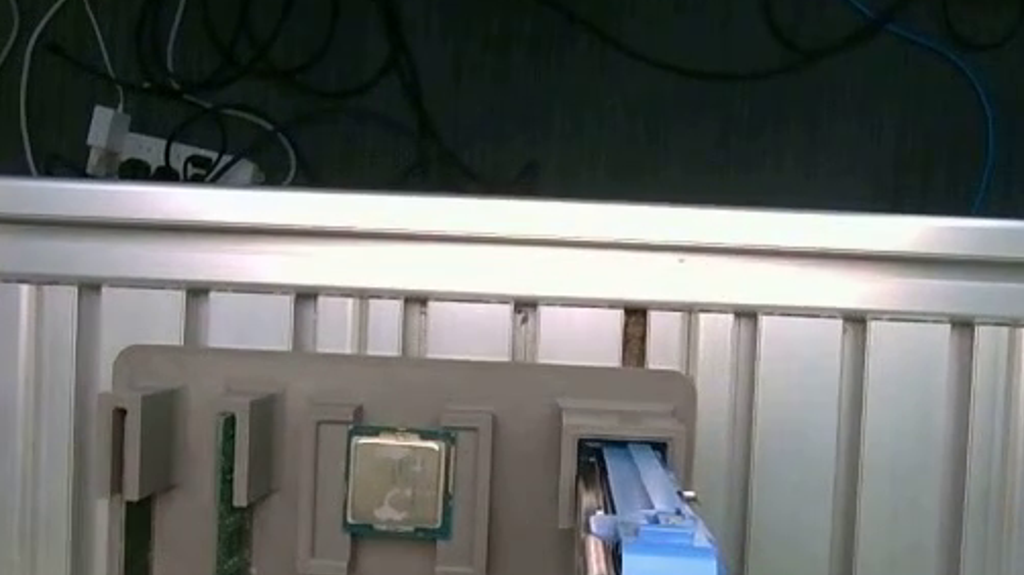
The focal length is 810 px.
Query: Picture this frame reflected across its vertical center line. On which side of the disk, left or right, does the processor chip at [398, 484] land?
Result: Right
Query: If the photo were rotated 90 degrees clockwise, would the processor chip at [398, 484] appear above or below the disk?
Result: Above
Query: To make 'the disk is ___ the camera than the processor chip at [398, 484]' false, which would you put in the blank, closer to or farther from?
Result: Farther from
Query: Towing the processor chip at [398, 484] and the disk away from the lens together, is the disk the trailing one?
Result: Yes
